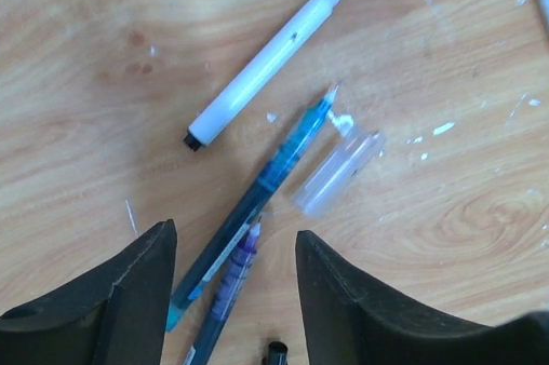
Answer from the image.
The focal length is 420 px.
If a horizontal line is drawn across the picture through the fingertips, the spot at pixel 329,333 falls below it.
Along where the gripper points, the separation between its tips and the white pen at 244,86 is 1.8in.
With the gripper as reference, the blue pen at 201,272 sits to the left.
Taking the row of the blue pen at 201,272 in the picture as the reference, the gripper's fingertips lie above it.
